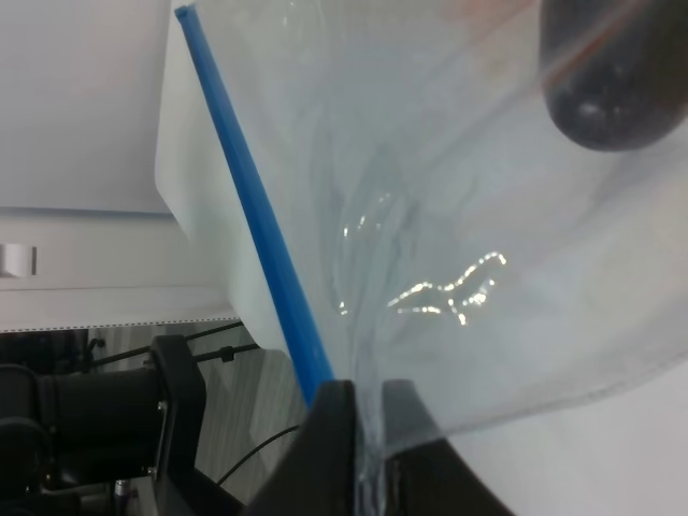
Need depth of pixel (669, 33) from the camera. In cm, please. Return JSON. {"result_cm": 22.6}
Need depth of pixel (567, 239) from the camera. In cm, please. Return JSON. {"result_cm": 27.1}
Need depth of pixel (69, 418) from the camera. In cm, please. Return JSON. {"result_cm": 54.3}
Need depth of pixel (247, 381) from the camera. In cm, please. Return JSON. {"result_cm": 229.4}
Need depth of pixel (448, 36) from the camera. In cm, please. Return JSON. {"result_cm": 33.5}
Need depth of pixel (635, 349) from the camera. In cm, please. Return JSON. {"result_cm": 24.1}
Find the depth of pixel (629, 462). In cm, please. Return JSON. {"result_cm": 23.6}
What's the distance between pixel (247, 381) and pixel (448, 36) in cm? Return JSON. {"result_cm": 206.8}
